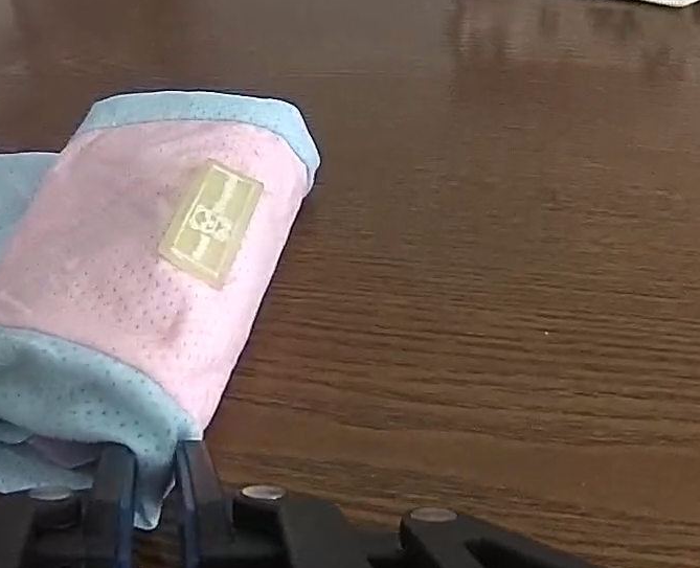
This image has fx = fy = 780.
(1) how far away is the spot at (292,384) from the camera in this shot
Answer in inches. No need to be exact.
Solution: 8 in
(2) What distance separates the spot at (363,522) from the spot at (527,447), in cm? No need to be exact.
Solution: 5 cm
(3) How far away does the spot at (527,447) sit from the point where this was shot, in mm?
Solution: 187 mm
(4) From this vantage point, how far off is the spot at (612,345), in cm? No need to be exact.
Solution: 21 cm
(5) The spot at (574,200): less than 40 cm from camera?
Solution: yes
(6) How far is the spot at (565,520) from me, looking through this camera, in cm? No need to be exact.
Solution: 17 cm
